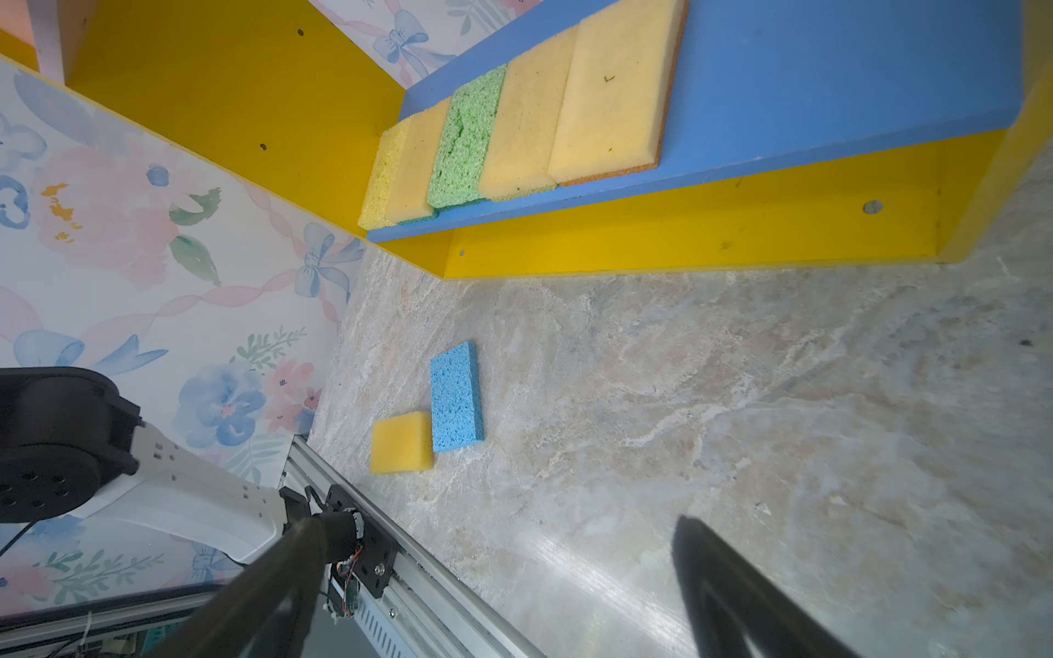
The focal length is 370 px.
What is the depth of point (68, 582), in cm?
56.7
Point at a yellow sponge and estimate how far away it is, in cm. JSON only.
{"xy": [400, 435], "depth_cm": 51.0}
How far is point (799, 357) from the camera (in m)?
0.272
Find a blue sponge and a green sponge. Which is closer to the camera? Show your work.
Blue sponge: at (455, 366), depth ≈ 48.6 cm
Green sponge: at (473, 106), depth ≈ 34.0 cm
Compare the depths: 34.0 < 48.6
Closer: green sponge
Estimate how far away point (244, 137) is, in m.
0.365
